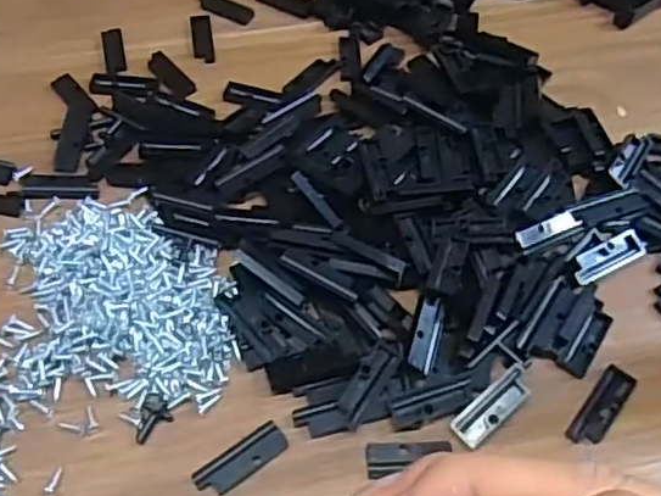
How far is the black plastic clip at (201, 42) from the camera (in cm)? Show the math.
Endpoints: (200, 15), (206, 63)
True span ≈ 2.7 cm
Span in the image = √((206 - 200)² + (63 - 15)²) = 48 px
Focal length ≈ 720 px
Depth = focal length · true span / span in the image = 720 · 2.7 / 48 = 40.5 cm
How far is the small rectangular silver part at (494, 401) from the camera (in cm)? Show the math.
Endpoints: (453, 434), (523, 369)
True span ≈ 3.6 cm
Span in the image = √((523 - 453)² + (434 - 369)²) = 96 px
Depth = focal length · true span / span in the image = 720 · 3.6 / 96 = 27.0 cm
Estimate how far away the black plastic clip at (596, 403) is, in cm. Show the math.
Endpoints: (623, 370), (575, 443)
True span ≈ 3.3 cm
Span in the image = √((623 - 575)² + (443 - 370)²) = 87 px
Depth = focal length · true span / span in the image = 720 · 3.3 / 87 = 27.3 cm
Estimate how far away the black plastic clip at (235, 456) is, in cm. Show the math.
Endpoints: (199, 490), (283, 432)
True span ≈ 3.7 cm
Span in the image = √((283 - 199)² + (490 - 432)²) = 102 px
Depth = focal length · true span / span in the image = 720 · 3.7 / 102 = 26.1 cm
